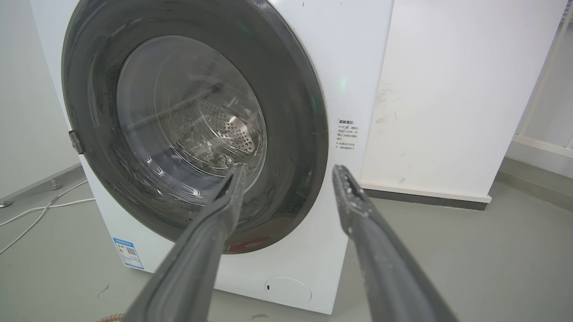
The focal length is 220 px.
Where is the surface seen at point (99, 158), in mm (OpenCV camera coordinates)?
(-379, -2, 439)

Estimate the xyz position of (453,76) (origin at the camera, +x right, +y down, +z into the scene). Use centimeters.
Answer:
(58.7, -28.7, 74.5)

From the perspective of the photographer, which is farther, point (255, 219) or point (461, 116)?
point (461, 116)

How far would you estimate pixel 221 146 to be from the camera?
471 mm

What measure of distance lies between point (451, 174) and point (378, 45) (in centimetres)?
86.8

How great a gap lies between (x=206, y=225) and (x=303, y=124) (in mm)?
236

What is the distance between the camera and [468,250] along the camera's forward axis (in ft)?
2.49

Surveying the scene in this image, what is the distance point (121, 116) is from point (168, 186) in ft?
0.53

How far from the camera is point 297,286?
52.4cm

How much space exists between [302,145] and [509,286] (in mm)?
847

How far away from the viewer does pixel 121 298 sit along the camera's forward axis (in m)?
0.60

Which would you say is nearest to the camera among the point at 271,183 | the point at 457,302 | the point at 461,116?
the point at 271,183

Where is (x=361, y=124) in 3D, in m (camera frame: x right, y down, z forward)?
(0.113, -0.051, 0.326)

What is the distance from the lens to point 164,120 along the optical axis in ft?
1.54

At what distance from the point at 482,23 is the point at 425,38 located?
6.62 inches

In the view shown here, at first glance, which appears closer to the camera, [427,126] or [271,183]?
[271,183]

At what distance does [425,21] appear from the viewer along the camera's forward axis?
0.70 m

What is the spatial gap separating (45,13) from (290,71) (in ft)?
1.51

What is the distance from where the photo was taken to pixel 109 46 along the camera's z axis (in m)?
0.34

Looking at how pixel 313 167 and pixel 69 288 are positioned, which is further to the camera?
pixel 69 288

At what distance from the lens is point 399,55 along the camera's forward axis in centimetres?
75.8

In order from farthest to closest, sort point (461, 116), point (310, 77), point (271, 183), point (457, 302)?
point (461, 116), point (457, 302), point (271, 183), point (310, 77)

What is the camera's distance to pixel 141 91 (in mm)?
418
